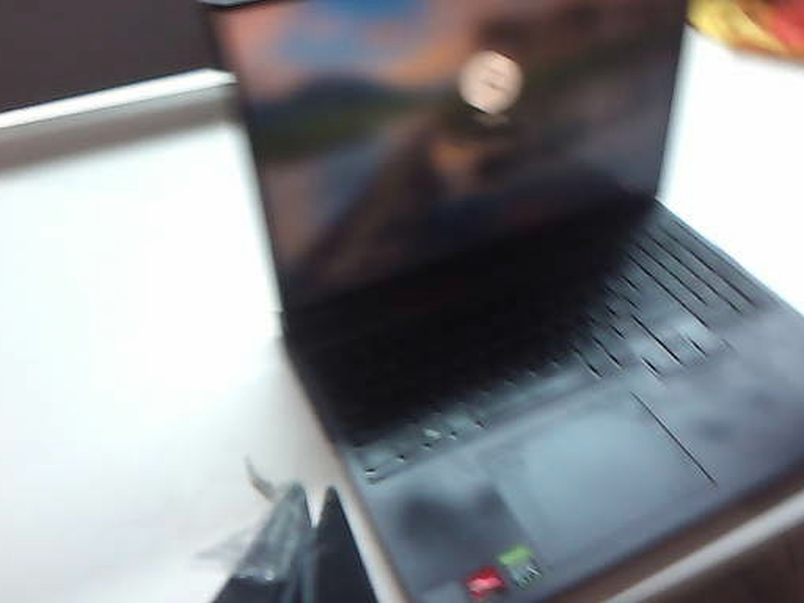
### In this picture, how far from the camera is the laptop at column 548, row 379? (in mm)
490 mm

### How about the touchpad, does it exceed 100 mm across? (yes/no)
no

